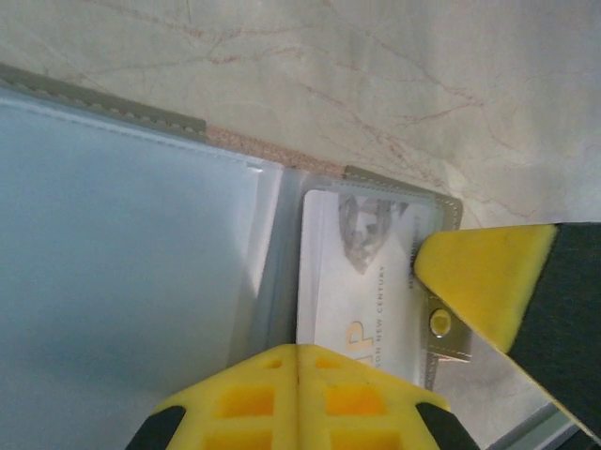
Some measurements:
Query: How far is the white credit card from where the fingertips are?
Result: 27 mm.
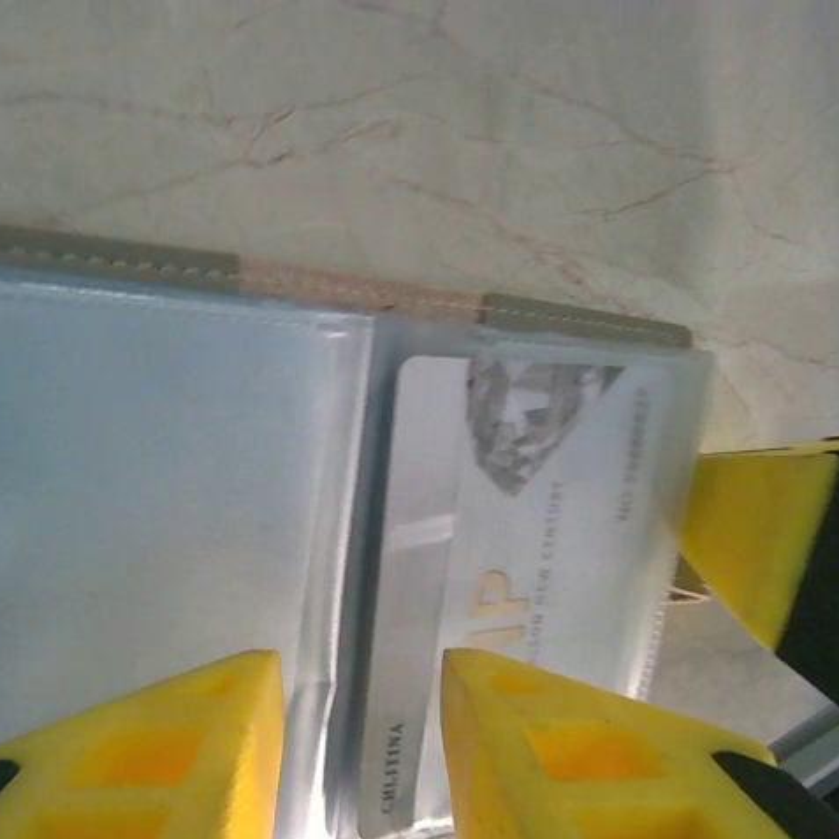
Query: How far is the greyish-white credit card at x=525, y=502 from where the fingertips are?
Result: 44 mm.
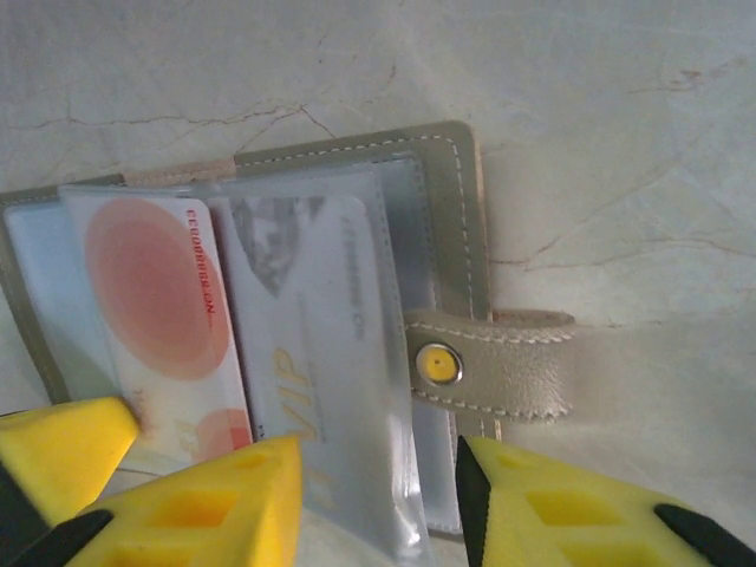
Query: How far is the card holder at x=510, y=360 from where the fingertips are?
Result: 34 mm.
